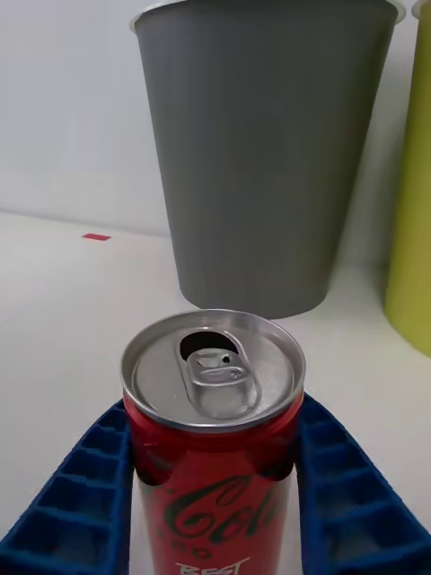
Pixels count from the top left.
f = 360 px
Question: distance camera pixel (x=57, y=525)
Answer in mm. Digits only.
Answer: 79

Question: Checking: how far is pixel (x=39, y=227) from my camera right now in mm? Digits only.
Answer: 578

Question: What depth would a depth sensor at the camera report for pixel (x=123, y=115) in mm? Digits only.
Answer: 468

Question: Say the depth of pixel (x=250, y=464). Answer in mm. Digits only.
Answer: 90

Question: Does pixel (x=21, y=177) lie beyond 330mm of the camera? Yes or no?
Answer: yes

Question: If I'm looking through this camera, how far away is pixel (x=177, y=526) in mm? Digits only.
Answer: 98

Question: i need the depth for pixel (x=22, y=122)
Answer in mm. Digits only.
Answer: 546

